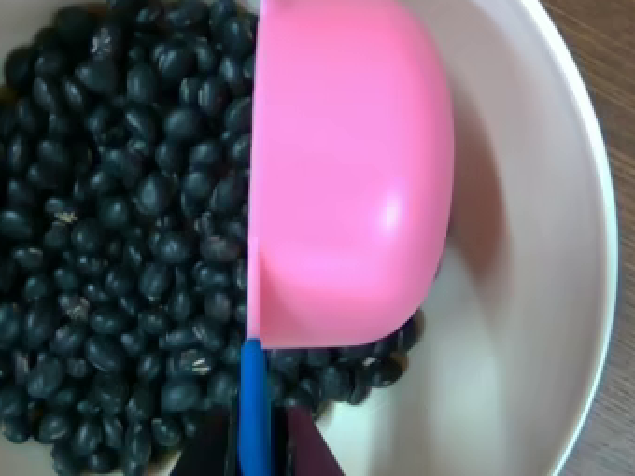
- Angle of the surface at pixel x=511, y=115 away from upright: 12°
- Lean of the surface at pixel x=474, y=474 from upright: 8°
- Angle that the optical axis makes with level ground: 83°
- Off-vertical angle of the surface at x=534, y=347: 8°
